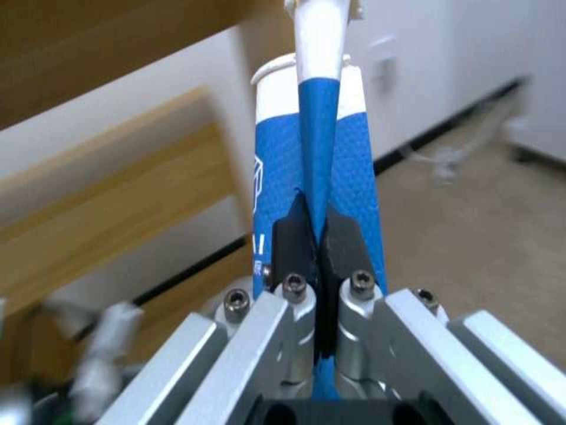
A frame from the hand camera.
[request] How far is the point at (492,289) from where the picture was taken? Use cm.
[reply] I'd say 68.8 cm.
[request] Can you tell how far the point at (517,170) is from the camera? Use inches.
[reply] The depth is 37.7 in.
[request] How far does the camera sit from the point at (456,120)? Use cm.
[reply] Estimated at 114.6 cm.
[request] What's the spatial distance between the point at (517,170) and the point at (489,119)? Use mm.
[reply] They're about 314 mm apart.
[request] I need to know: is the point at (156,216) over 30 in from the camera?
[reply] No
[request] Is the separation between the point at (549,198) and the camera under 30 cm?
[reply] No
